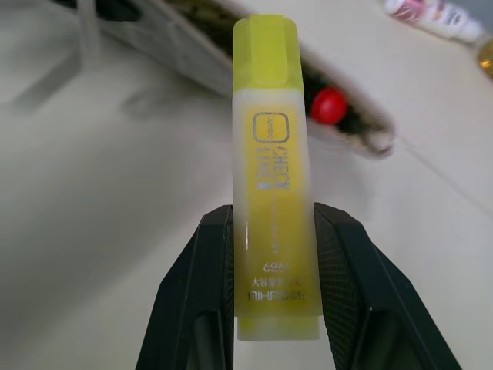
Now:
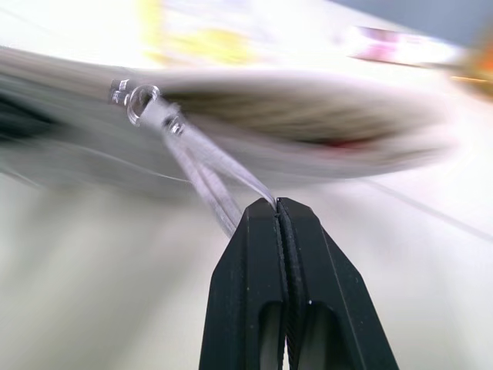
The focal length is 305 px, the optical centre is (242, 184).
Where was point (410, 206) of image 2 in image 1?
[405, 151]
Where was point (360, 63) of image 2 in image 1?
[396, 25]
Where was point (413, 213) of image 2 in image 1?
[406, 157]
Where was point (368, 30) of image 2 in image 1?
out of view
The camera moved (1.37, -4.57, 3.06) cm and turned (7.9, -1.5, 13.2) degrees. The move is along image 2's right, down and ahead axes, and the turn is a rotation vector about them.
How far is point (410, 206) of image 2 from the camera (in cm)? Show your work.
Same point in image 1: (405, 151)
Lens distortion: small
Corrected for the turn = (405, 151) rotated by (-7.9, 1.5, -13.2) degrees = (406, 155)
Parallax in y = 155 - 206 = -51 px
Pixels from centre = 155 - 184 = -29 px
Depth = (focal length · move down - pixels from centre · move ahead) / parallax = (305 · (-4.57) - (-29) · 3.06) / (-51) = (-1393.85 - (-88.74)) / (-51) = -1305.11 / (-51) = 25.6 cm
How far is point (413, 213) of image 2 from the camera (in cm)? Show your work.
Same point in image 1: (406, 157)
Lens distortion: small
Corrected for the turn = (406, 157) rotated by (-7.9, 1.5, -13.2) degrees = (409, 161)
Parallax in y = 161 - 213 = -52 px
Pixels from centre = 161 - 184 = -23 px
Depth = (focal length · move down - pixels from centre · move ahead) / parallax = (305 · (-4.57) - (-23) · 3.06) / (-52) = (-1393.85 - (-70.38)) / (-52) = -1323.47 / (-52) = 25.5 cm
